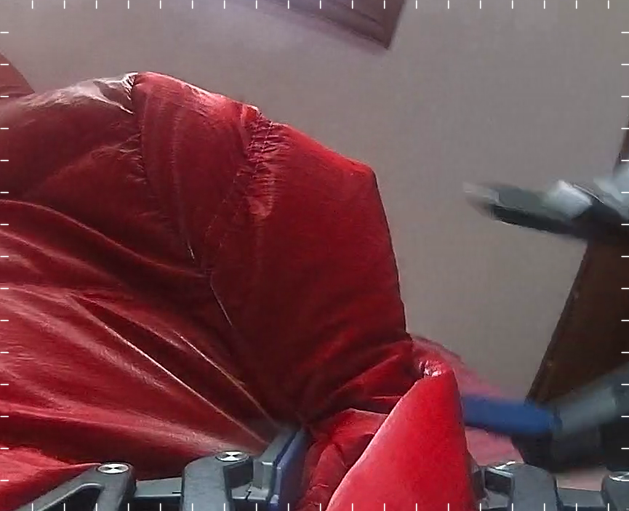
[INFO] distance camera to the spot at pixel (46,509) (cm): 7.9
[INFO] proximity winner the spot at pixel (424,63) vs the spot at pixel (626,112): spot at pixel (424,63)
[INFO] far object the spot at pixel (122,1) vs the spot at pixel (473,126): spot at pixel (473,126)
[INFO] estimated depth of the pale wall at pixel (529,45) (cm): 61.5
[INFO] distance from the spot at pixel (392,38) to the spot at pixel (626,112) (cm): 40.2
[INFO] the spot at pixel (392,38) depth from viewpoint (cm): 55.7
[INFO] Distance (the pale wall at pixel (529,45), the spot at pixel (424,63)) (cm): 15.9
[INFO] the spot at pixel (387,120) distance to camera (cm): 57.8
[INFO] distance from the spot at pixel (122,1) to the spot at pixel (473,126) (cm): 41.6
